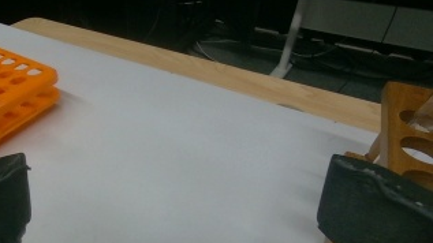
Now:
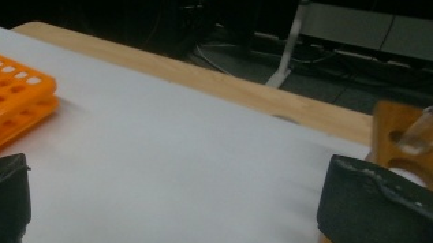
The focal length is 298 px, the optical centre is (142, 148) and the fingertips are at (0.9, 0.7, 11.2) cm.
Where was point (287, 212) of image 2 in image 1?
[293, 202]
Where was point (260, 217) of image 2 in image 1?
[266, 207]
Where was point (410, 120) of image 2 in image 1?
[421, 100]
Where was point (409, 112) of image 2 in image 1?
[420, 92]
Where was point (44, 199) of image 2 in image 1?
[45, 194]
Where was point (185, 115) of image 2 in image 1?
[188, 104]
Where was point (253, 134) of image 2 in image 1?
[258, 122]
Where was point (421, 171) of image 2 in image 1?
out of view
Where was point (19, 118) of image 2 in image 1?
[20, 109]
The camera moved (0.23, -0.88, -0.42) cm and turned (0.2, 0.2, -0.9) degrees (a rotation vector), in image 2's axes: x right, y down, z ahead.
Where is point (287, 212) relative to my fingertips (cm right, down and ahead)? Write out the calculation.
Same point in image 1: (293, 202)
Lens distortion: small
Corrected for the turn = (293, 202) rotated by (-0.2, -0.2, 0.9) degrees = (291, 205)
Parallax in y = 205 - 212 = -7 px, too small to triangulate
Depth by eye ~ 24.7 cm
Right of the camera = (x - centre x) * depth / focal length = (287 - 142) * 24.7 / 298 = 12.0 cm
Down from the camera = (y - centre y) * depth / focal length = (212 - 148) * 24.7 / 298 = 5.3 cm
Offset = (right, down, depth) - fingertips = (12.0, 5.3, 24.7) - (0.9, 0.7, 11.2) = (11.1, 4.6, 13.5) cm
Would the fingertips close on that exact spot? no
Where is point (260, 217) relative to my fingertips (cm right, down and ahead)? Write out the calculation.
Same point in image 1: (266, 207)
Lens distortion: small
Corrected for the turn = (266, 207) rotated by (-0.2, -0.2, 0.9) degrees = (264, 210)
Parallax in y = 210 - 217 = -7 px, too small to triangulate
Depth by eye ~ 24.3 cm
Right of the camera = (x - centre x) * depth / focal length = (260 - 142) * 24.3 / 298 = 9.6 cm
Down from the camera = (y - centre y) * depth / focal length = (217 - 148) * 24.3 / 298 = 5.6 cm
Offset = (right, down, depth) - fingertips = (9.6, 5.6, 24.3) - (0.9, 0.7, 11.2) = (8.7, 4.9, 13.1) cm
Would the fingertips close on that exact spot? no
